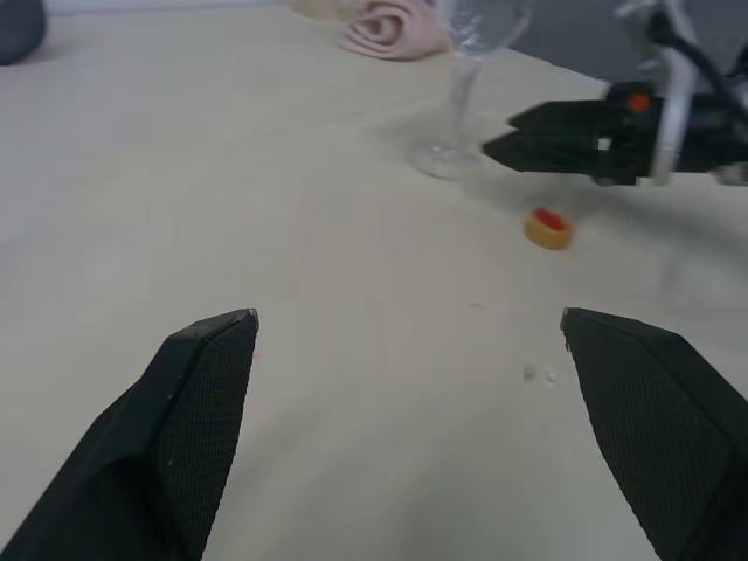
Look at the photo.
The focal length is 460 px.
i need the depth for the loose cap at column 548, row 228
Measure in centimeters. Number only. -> 29.8
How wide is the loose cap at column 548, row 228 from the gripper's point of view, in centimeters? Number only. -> 3.1
